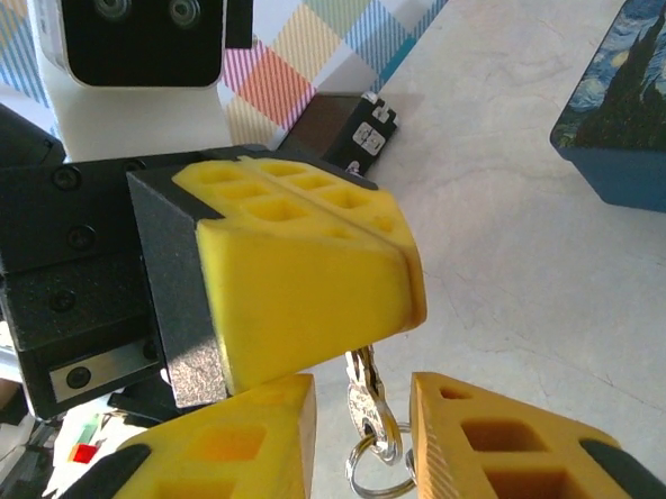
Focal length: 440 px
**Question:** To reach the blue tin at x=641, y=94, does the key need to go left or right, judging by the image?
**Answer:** Right.

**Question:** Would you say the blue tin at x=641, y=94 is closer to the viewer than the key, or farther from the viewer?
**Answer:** Farther.

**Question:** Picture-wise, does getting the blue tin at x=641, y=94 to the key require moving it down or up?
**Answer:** Down.

